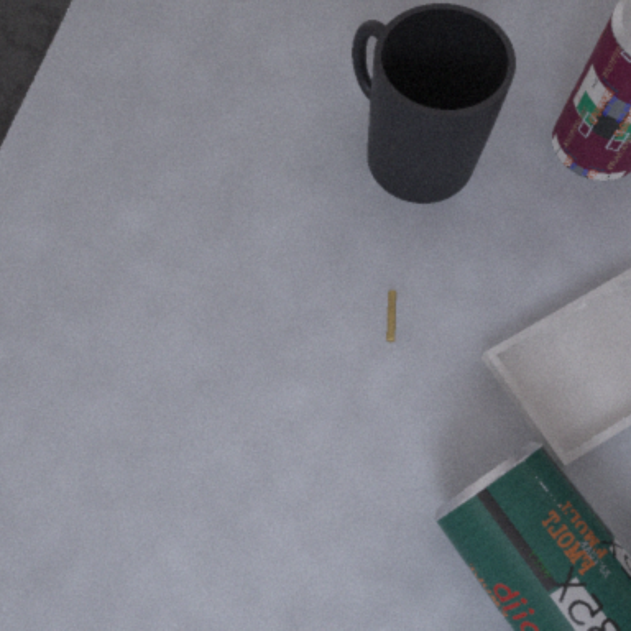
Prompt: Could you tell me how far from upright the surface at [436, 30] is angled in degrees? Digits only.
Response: 1

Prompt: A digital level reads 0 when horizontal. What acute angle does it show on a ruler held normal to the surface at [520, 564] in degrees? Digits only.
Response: 56

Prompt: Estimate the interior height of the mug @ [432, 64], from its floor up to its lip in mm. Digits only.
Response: 99

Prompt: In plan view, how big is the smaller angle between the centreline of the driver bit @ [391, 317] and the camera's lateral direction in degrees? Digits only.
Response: 86

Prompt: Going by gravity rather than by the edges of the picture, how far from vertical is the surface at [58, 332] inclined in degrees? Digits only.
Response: 90

